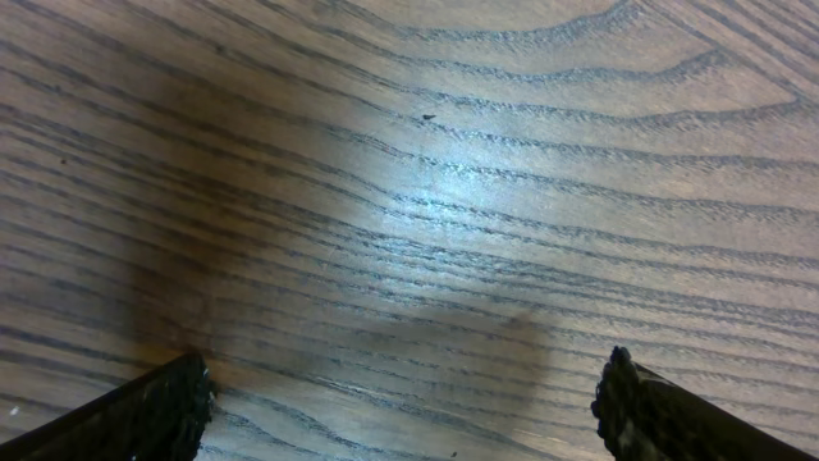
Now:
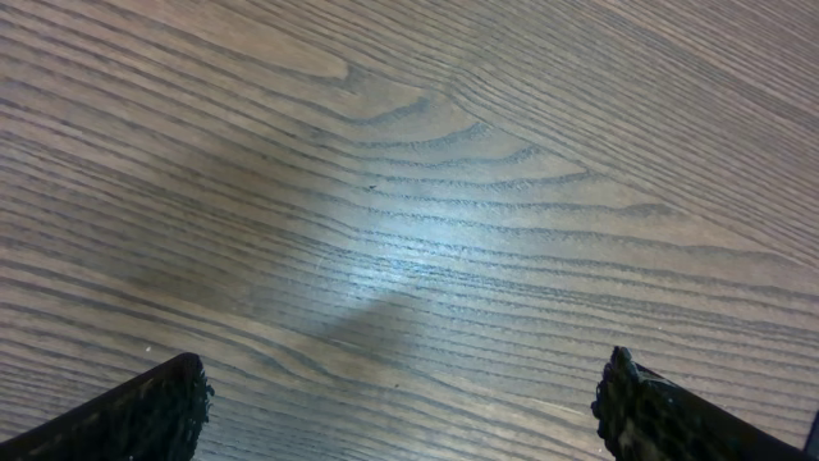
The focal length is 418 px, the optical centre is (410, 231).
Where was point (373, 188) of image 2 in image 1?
[429, 120]
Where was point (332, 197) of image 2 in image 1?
[352, 135]
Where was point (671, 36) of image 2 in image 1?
out of view
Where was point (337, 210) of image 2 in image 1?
[361, 160]
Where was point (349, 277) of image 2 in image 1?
[383, 281]
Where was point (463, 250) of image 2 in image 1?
[579, 235]
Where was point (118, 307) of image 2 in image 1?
out of view
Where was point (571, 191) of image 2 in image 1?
[764, 135]
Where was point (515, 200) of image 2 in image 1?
[672, 149]
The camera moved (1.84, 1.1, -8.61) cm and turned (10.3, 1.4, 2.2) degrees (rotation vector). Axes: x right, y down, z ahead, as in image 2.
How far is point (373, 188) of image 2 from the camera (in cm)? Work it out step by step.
Match in image 1: (429, 120)
Lens distortion: small
Corrected for the turn = (429, 120) rotated by (-10.3, -1.4, -2.2) degrees = (416, 197)
Parallax in x = 416 - 373 = 43 px
Pixels from centre = 416 - 410 = 6 px
Depth = (focal length × move right - pixels from centre × move ahead) / parallax = (418 × 1.84 - 6 × (-8.61)) / 43 = (769.12 - (-51.66)) / 43 = 820.78 / 43 = 19.1 cm
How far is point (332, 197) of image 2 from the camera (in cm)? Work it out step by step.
Match in image 1: (352, 135)
Lens distortion: small
Corrected for the turn = (352, 135) rotated by (-10.3, -1.4, -2.2) degrees = (341, 214)
Parallax in y = 214 - 197 = 17 px
Pixels from centre = 214 - 231 = -17 px
Depth = (focal length × move down - pixels from centre × move ahead) / parallax = (418 × 1.1 - (-17) × (-8.61)) / 17 = (459.8 - 146.37) / 17 = 313.43 / 17 = 18.4 cm
